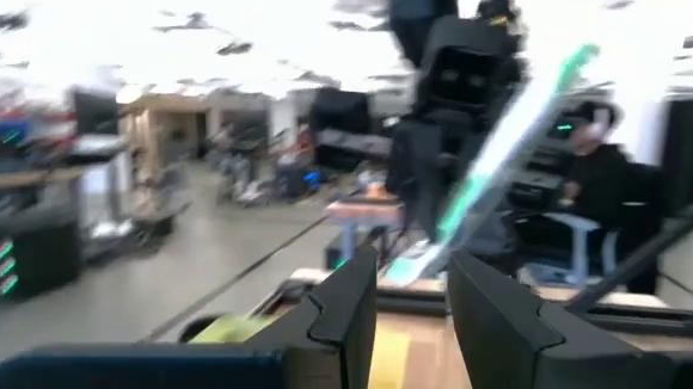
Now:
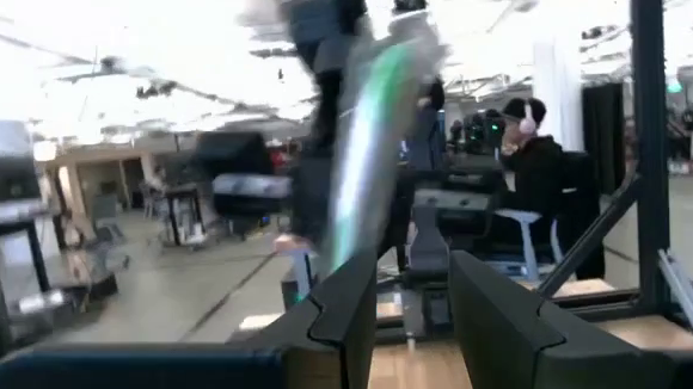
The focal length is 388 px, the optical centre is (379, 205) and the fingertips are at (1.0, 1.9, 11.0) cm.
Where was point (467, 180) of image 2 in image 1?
[542, 161]
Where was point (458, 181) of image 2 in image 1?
[534, 161]
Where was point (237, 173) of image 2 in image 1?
[340, 129]
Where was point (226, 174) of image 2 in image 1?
[332, 128]
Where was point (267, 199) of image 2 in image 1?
[361, 156]
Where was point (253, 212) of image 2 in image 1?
[342, 167]
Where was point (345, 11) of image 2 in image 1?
out of view
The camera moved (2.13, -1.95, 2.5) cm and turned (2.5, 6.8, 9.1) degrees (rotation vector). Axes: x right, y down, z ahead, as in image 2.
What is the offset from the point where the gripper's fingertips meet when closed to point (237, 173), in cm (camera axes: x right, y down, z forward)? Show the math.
Match in image 1: (340, 129)
Lens distortion: small
With the camera's turn undone = (340, 129) rotated by (-2.5, -6.8, -9.1) degrees = (283, 156)
Parallax in x = 283 - 237 = 46 px
Pixels from centre = 283 - 379 = -96 px
Depth = (focal length * move right - pixels from centre * move ahead) / parallax = (388 * 2.13 - (-96) * 2.5) / 46 = (826.44 - (-240)) / 46 = 1066.44 / 46 = 23.2 cm
Right of the camera = (x - centre x) * depth / focal length = (237 - 379) * 23.2 / 388 = -8.5 cm
Down from the camera = (y - centre y) * depth / focal length = (173 - 205) * 23.2 / 388 = -1.9 cm
From the fingertips = (right, down, depth) - fingertips = (-8.5, -1.9, 23.2) - (1.0, 1.9, 11.0) = (-9.5, -3.8, 12.2) cm
Between the fingers? no
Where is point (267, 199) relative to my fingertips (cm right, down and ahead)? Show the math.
Match in image 1: (361, 156)
Lens distortion: small
With the camera's turn undone = (361, 156) rotated by (-2.5, -6.8, -9.1) degrees = (308, 180)
Parallax in x = 308 - 267 = 41 px
Pixels from centre = 308 - 379 = -71 px
Depth = (focal length * move right - pixels from centre * move ahead) / parallax = (388 * 2.13 - (-71) * 2.5) / 41 = (826.44 - (-177.5)) / 41 = 1003.94 / 41 = 24.5 cm
Right of the camera = (x - centre x) * depth / focal length = (267 - 379) * 24.5 / 388 = -7.1 cm
Down from the camera = (y - centre y) * depth / focal length = (199 - 205) * 24.5 / 388 = -0.4 cm
From the fingertips = (right, down, depth) - fingertips = (-7.1, -0.4, 24.5) - (1.0, 1.9, 11.0) = (-8.1, -2.3, 13.5) cm
Between the fingers? no
